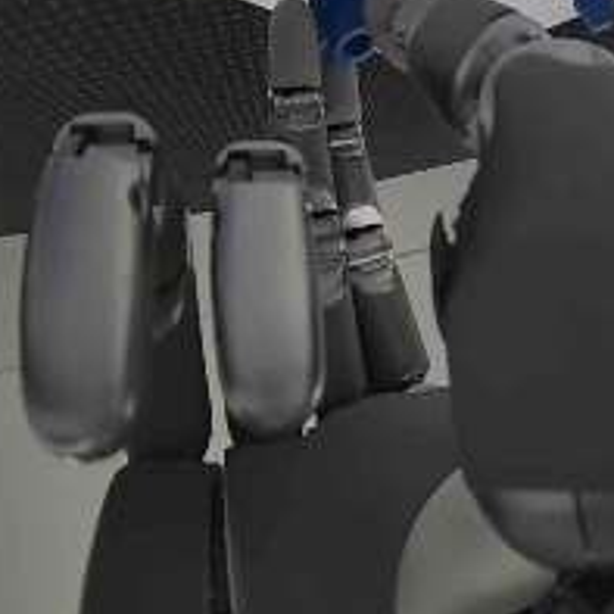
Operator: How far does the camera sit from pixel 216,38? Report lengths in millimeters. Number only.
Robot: 178
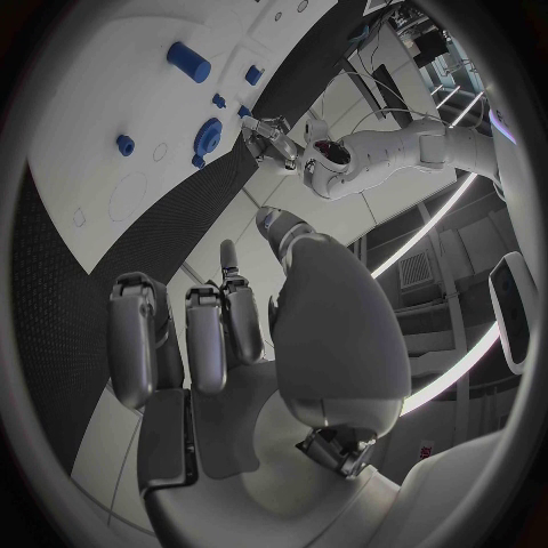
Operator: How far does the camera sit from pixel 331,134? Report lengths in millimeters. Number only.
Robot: 1100
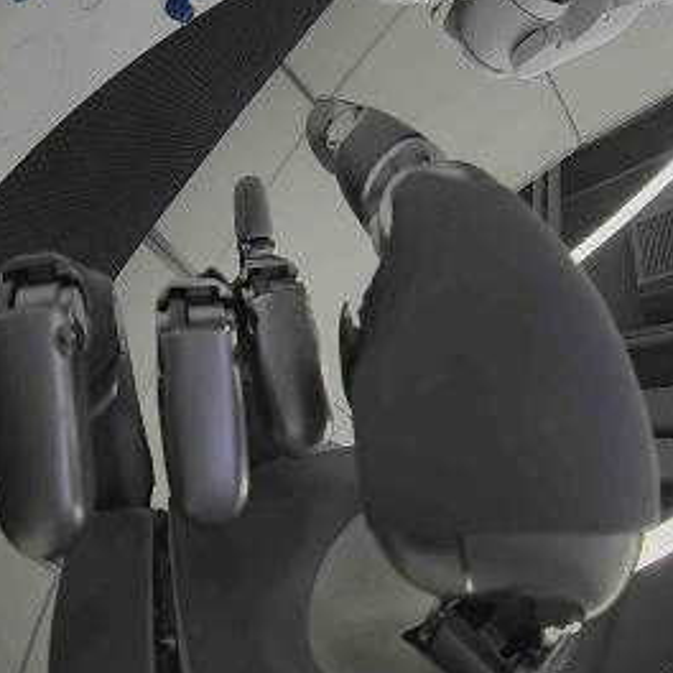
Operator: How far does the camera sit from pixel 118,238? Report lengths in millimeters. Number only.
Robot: 570
